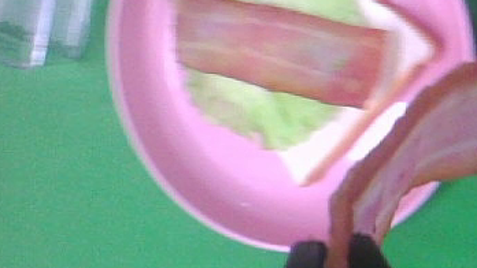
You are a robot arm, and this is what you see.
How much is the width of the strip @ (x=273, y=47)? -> The breadth of the strip @ (x=273, y=47) is about 43 mm.
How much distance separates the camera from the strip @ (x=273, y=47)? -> Along the camera's viewing axis, the strip @ (x=273, y=47) is 359 mm out.
